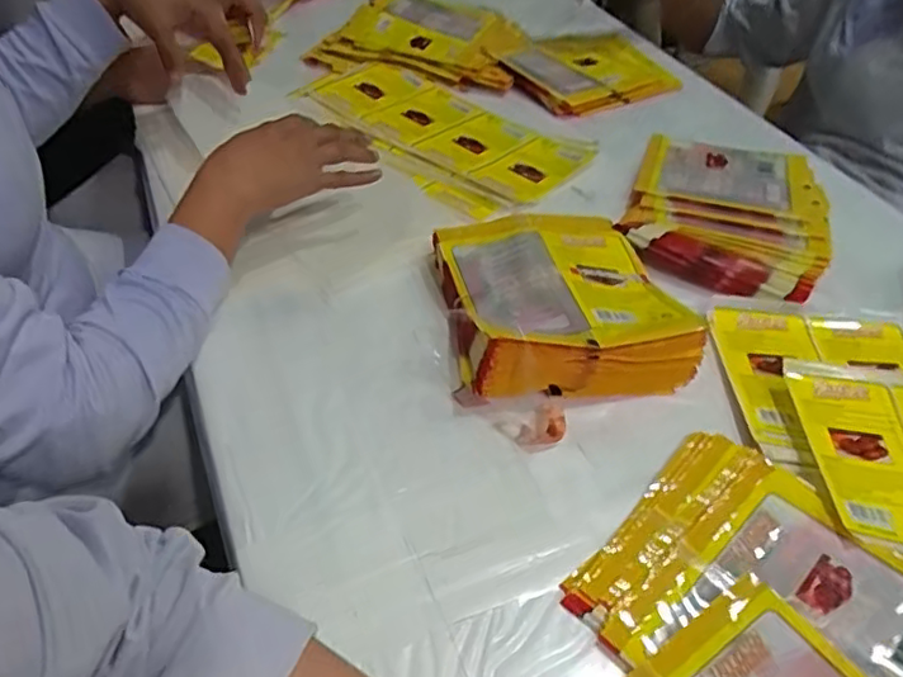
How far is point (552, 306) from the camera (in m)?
0.580
